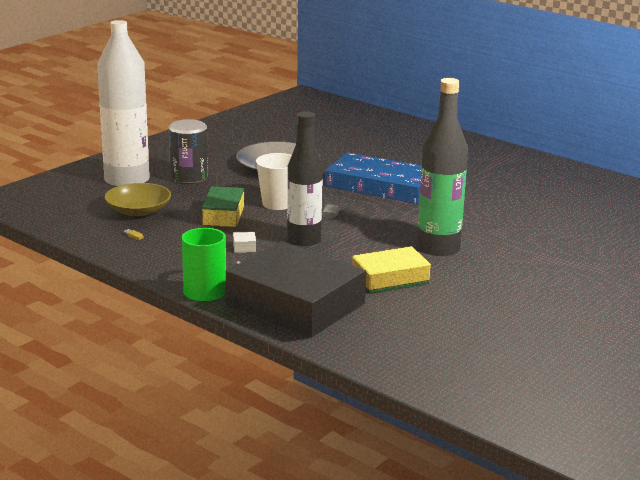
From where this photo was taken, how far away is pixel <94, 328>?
3.49 m
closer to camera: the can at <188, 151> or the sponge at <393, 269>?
the sponge
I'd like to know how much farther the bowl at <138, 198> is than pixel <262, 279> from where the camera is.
0.41 m
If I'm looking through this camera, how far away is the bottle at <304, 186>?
2.01 m
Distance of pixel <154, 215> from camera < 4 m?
yep
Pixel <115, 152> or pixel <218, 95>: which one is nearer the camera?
pixel <115, 152>
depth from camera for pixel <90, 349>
3.38 m
